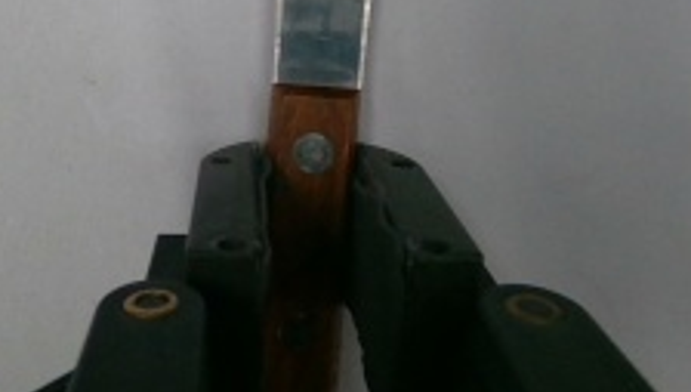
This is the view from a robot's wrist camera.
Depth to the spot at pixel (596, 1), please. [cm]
About 11.1 cm

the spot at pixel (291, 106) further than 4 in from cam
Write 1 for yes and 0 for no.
0

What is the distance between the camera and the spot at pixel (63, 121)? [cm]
About 9.9 cm

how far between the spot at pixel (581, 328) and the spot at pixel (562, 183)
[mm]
About 51 mm

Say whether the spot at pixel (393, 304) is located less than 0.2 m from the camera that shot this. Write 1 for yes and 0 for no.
1

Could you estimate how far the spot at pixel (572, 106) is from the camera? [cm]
About 11.3 cm

